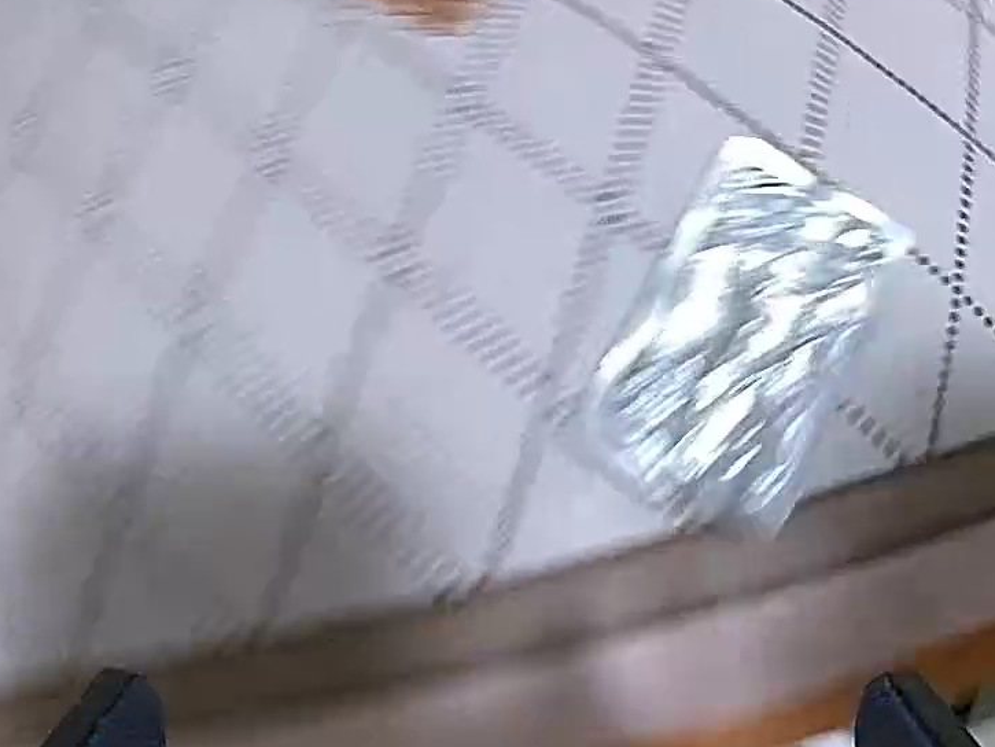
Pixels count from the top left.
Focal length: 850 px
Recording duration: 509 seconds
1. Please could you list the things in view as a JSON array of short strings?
["shiny crinkled silvery wrapper", "pale patterned surface with a brownish edge", "two dark gripper tips", "partly visible orange-brown object at the top edge"]
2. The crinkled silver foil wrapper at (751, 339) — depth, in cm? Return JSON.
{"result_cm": 24.4}
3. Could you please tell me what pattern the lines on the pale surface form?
A diamond-like lattice
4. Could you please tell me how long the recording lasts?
509 seconds
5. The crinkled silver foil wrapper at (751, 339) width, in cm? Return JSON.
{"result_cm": 6.7}
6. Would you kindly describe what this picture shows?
A shiny, crinkled silvery packet or wrapper lies near the edge of a pale surface with a pattern of crossing lines, with two dark gripper tips at the bottom corners.
